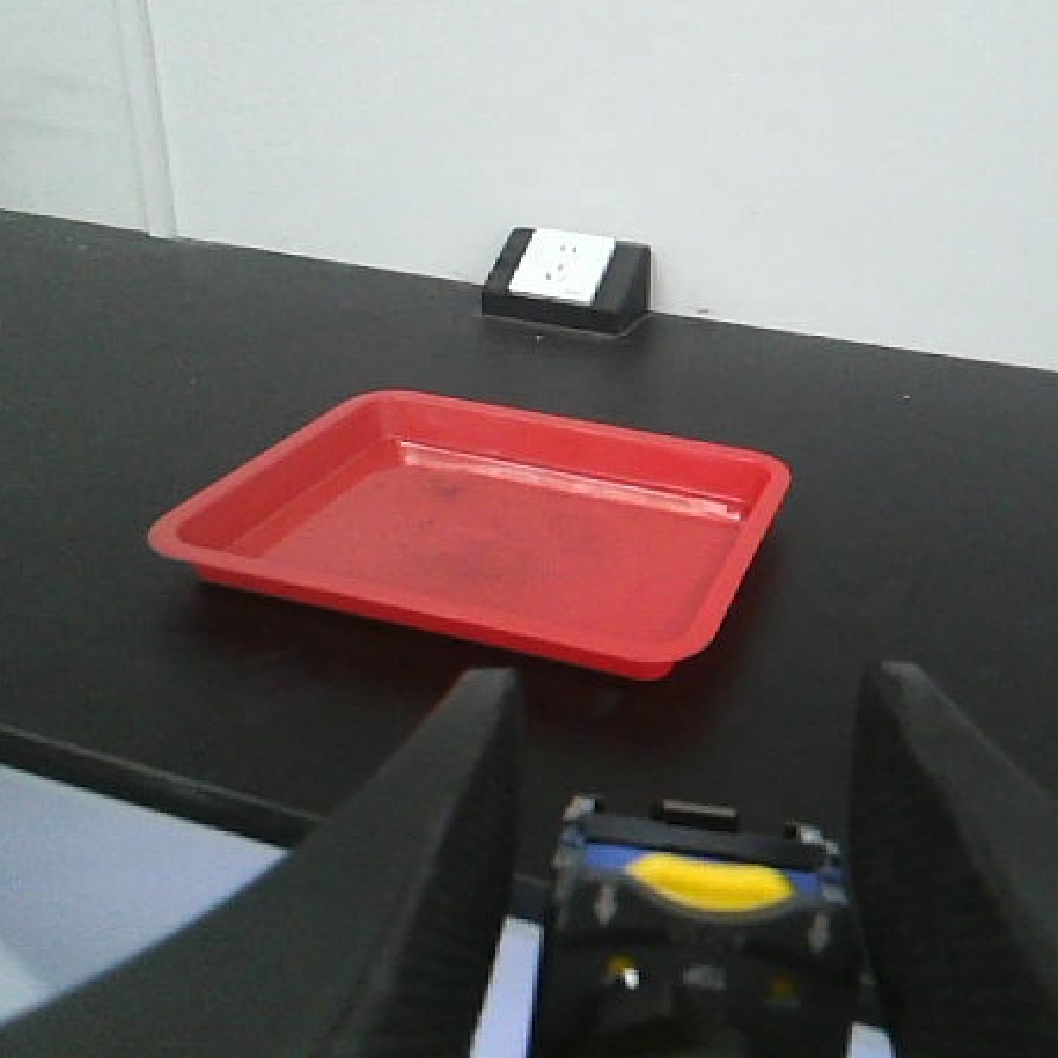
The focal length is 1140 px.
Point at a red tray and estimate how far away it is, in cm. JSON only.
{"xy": [584, 542], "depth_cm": 73.0}
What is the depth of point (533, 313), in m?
1.11
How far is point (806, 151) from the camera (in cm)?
106.7
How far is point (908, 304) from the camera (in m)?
1.10
